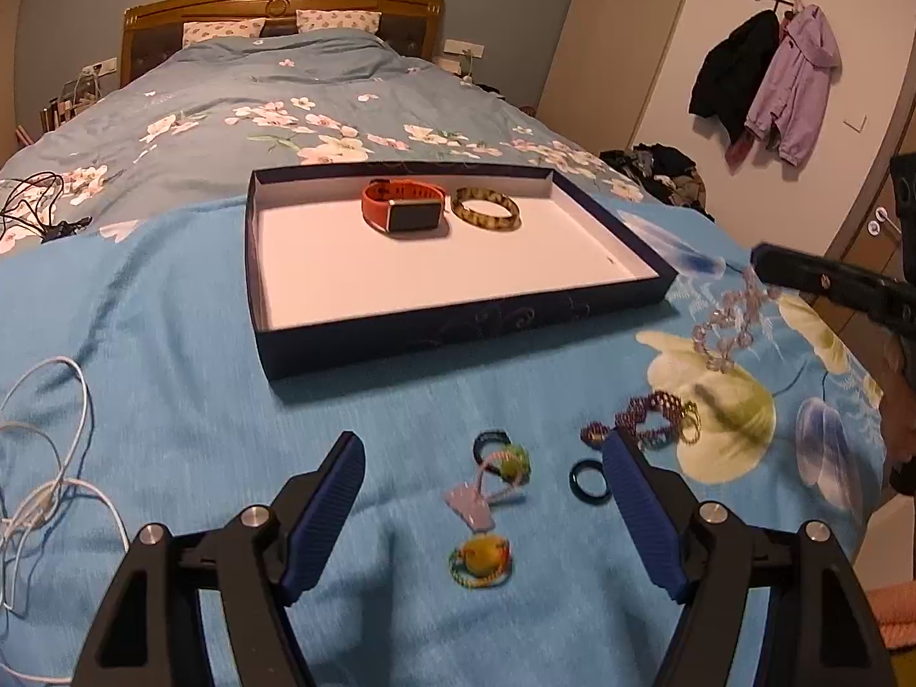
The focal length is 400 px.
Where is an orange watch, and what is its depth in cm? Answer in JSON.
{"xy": [391, 205], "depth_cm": 26.4}
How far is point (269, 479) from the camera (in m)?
0.134
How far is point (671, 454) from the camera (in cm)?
19.5
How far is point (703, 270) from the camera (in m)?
0.392
